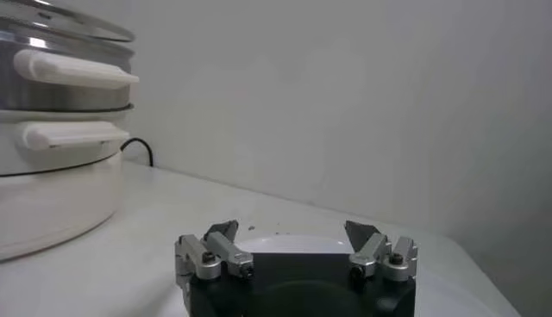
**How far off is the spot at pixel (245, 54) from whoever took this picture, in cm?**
52.8 centimetres from the camera.

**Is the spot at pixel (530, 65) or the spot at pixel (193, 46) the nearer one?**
Going with the spot at pixel (530, 65).

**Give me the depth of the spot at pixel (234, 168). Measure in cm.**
Approximately 58.1 centimetres.

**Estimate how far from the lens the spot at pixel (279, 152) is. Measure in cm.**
It's roughly 55.2 centimetres from the lens.

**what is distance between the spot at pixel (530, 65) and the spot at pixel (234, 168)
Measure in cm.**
Around 52.6 centimetres.

